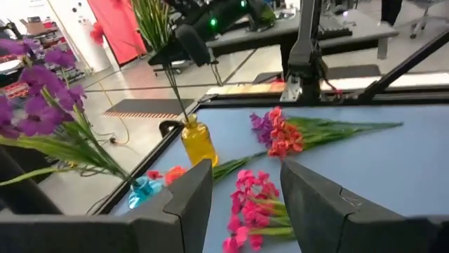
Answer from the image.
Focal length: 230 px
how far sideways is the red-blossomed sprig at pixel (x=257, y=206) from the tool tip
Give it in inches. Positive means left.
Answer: -1.6
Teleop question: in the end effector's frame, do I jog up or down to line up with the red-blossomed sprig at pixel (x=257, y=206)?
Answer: down
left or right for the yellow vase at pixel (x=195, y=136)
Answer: left
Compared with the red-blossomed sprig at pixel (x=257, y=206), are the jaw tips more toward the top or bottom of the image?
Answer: Top
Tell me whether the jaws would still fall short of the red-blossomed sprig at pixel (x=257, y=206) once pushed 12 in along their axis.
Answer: Nope
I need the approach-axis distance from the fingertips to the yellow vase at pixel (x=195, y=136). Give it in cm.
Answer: 35.1
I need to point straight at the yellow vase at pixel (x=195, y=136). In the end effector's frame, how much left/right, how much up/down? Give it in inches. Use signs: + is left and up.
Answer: (3.0, -4.9)
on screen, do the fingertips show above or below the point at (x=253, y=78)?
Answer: Below
